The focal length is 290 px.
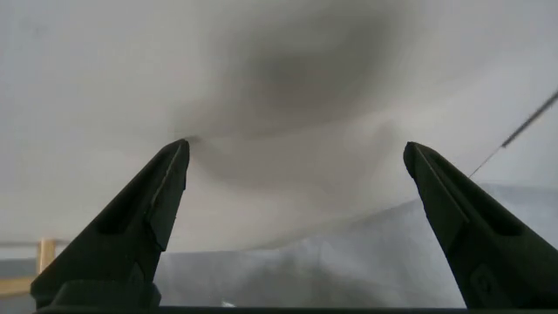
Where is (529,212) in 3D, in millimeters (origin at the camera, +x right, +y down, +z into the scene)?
(479, 105, 538)

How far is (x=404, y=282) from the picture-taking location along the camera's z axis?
1.939 feet

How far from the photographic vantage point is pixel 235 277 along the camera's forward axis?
749mm

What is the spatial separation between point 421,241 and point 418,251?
2.3 centimetres

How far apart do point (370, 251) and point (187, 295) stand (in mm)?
516

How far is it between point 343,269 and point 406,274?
5.16 inches

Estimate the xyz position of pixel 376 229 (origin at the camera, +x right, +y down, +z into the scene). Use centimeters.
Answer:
(22.3, 16.5, 64.5)

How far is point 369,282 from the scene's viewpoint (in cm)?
61.8

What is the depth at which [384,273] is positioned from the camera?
61.1 cm

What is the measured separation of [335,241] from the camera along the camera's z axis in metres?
0.674

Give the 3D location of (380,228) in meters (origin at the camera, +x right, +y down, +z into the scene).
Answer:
(0.232, 0.160, 0.642)

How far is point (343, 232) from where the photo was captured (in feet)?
2.204

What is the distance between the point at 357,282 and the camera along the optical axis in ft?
2.060

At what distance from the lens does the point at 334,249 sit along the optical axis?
0.669m

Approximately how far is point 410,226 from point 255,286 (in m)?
0.400

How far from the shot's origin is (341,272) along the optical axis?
646 millimetres

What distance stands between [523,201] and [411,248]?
0.740 ft
